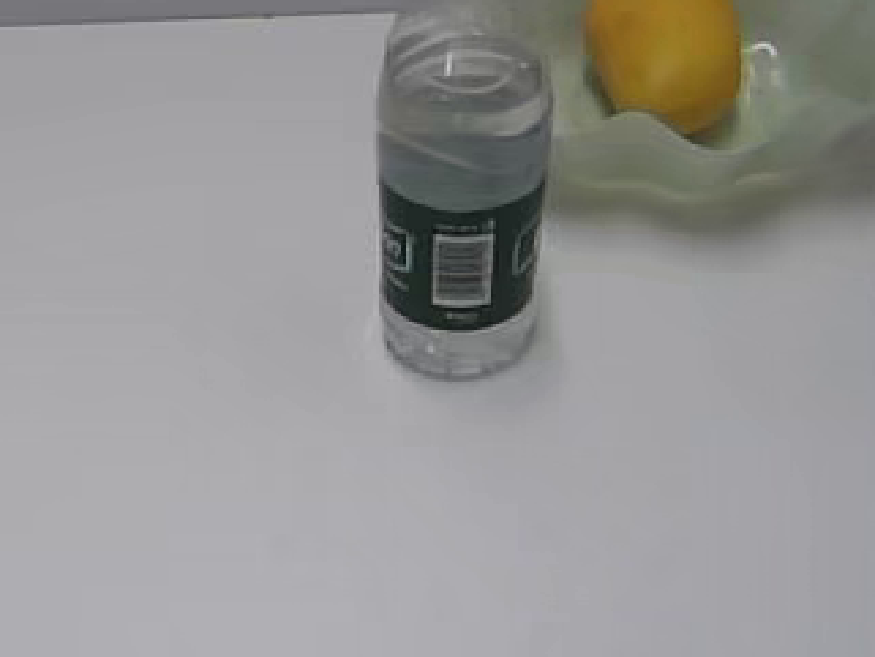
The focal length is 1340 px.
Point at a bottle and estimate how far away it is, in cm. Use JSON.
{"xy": [464, 94], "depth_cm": 43.0}
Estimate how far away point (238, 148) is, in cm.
61.4
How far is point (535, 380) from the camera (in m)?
0.502
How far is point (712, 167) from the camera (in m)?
0.543
